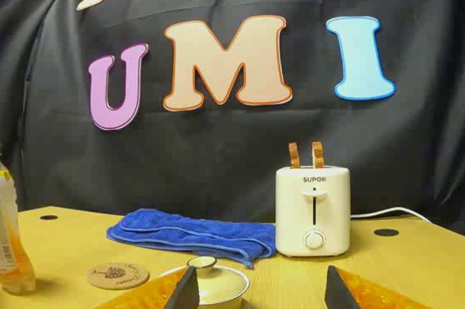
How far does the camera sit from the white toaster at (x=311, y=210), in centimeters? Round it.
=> About 44 cm from the camera.
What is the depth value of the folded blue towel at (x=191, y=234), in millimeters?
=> I'd say 490 mm.
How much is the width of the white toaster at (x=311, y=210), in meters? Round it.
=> Just about 0.13 m.
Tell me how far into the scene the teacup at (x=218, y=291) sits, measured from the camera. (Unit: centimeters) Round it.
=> Somewhere near 21 cm.
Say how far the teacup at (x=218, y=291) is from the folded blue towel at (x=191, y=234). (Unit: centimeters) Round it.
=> 30 cm or so.
